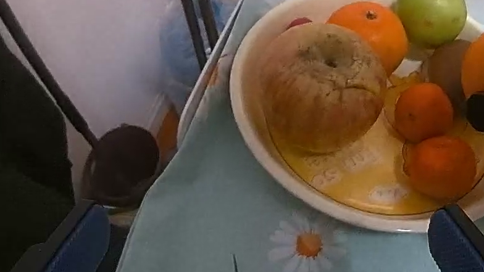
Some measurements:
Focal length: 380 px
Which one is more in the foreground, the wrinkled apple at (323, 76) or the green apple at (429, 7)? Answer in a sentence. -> Of the wrinkled apple at (323, 76) and the green apple at (429, 7), the camera is closer to the wrinkled apple.
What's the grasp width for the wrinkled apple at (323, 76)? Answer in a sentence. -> For the wrinkled apple at (323, 76), the width is 62 millimeters.
